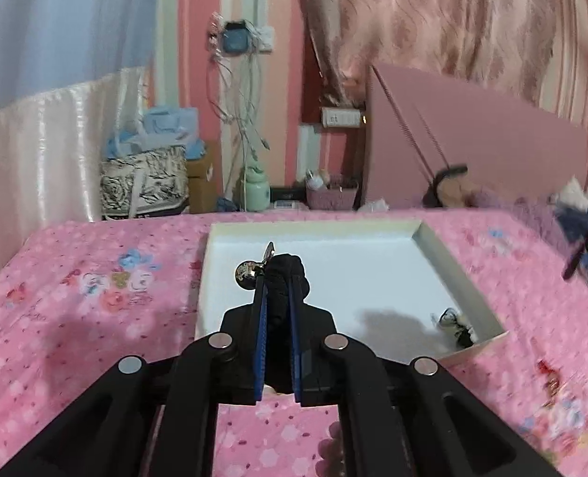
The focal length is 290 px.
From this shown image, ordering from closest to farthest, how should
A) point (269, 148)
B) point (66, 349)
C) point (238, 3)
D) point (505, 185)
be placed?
1. point (66, 349)
2. point (238, 3)
3. point (269, 148)
4. point (505, 185)

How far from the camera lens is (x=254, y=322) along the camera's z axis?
9.0 centimetres

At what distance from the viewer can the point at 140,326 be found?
0.891 ft

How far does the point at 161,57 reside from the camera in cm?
78.8

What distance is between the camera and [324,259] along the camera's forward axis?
0.395 meters

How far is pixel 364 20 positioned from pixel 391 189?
2.112 feet

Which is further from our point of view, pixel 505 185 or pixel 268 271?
pixel 505 185

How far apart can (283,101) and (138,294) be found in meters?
0.870

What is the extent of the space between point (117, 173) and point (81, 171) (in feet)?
0.462

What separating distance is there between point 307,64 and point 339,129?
0.922 feet

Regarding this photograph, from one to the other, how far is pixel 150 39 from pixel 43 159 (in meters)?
0.656

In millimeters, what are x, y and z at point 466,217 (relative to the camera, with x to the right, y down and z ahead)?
(350, -36, 513)

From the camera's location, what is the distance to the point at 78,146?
1.342 feet

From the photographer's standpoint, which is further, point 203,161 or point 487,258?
point 203,161

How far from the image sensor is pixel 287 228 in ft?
1.351

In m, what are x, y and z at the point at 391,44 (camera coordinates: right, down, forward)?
(0.380, -0.712, 0.863)

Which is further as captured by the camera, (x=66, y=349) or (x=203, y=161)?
(x=203, y=161)

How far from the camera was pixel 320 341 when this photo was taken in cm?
8.4

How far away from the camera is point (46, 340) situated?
0.214 metres

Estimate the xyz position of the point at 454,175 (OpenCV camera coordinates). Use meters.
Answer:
(0.665, -0.245, 1.044)

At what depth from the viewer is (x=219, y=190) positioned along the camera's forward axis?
43.47 inches

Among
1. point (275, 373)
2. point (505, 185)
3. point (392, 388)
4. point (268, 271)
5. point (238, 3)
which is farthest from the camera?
point (505, 185)

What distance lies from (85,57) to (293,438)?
0.629 metres
